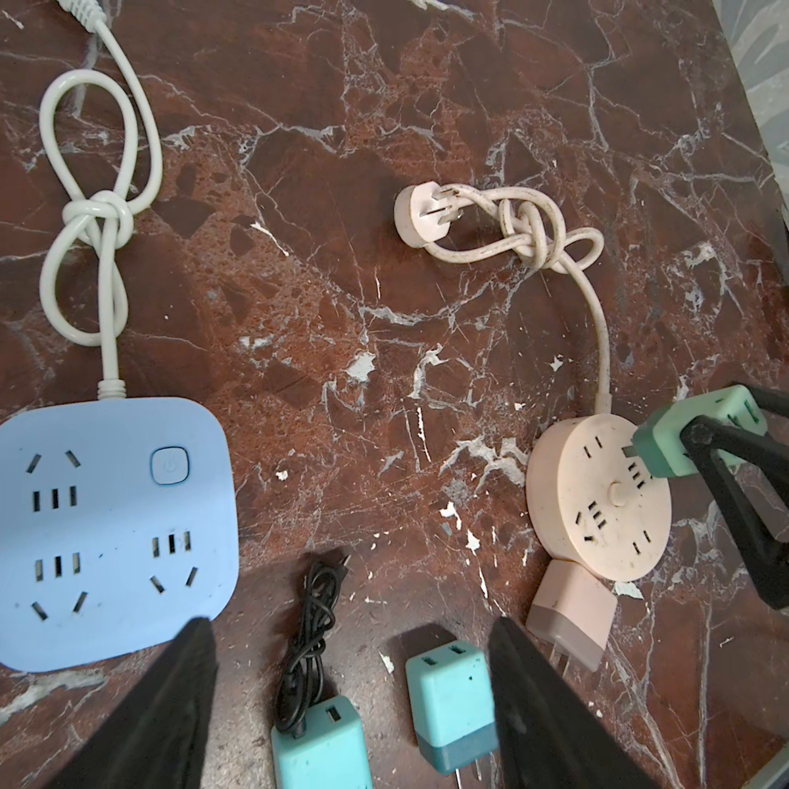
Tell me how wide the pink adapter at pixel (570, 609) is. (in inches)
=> 1.9 inches
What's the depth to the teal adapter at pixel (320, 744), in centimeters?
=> 19.9 centimeters
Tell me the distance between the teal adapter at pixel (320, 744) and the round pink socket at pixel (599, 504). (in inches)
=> 8.2 inches
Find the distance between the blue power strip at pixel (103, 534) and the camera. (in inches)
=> 7.2 inches
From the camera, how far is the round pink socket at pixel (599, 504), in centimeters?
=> 28.3 centimeters
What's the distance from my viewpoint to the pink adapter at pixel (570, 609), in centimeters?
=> 26.4 centimeters
